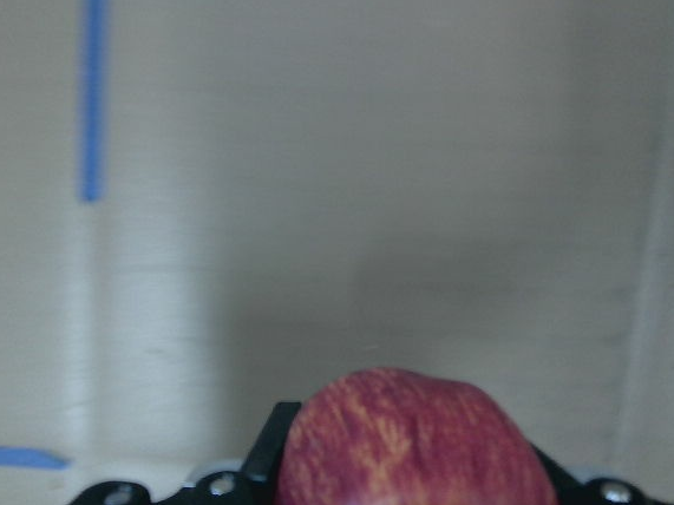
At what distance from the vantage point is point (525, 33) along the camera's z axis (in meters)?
0.203

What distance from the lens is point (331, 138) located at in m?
0.213

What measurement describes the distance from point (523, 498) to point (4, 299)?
0.215 meters

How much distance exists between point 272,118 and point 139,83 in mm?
55

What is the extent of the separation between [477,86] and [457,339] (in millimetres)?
98

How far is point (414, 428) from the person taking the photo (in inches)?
4.41

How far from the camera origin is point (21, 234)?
0.223m

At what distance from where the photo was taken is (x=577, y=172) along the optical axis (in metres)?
0.209

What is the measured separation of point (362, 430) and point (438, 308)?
4.31 inches

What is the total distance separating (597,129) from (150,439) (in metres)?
0.218

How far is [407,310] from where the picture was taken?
21.7 centimetres

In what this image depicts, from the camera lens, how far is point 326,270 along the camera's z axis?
218mm

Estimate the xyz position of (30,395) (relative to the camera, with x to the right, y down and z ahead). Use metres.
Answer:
(-0.130, 0.061, 0.229)

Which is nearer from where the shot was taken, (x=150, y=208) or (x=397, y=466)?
(x=397, y=466)

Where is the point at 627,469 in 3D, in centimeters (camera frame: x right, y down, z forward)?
(11.5, 8.6, 21.7)

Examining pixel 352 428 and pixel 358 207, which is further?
pixel 358 207

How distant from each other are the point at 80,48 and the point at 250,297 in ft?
0.396

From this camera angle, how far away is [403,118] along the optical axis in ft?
0.692

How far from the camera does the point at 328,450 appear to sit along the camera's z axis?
0.112m

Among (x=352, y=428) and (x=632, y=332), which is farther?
(x=632, y=332)

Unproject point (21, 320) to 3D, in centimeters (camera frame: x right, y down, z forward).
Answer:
(-13.2, 2.8, 22.7)
